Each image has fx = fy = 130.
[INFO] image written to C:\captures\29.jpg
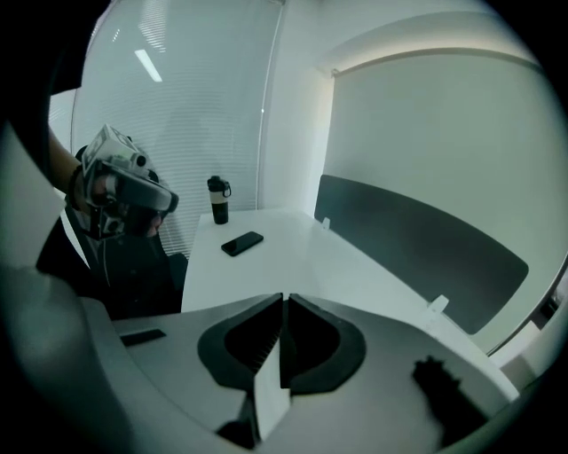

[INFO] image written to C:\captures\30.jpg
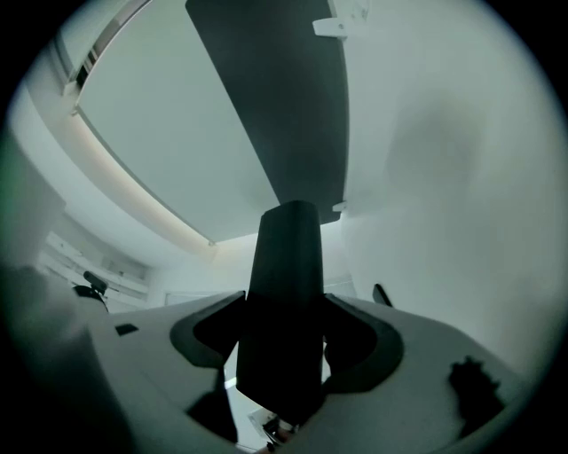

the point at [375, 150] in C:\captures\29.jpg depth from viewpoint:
48 centimetres
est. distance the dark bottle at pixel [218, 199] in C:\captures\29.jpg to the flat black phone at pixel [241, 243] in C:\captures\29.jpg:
23 centimetres
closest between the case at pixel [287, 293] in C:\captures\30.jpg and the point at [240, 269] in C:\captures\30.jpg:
The case at pixel [287, 293] in C:\captures\30.jpg
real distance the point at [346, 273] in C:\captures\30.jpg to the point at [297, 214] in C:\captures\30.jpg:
76 centimetres
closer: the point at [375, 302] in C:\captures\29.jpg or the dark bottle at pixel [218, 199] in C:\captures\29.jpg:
The point at [375, 302] in C:\captures\29.jpg
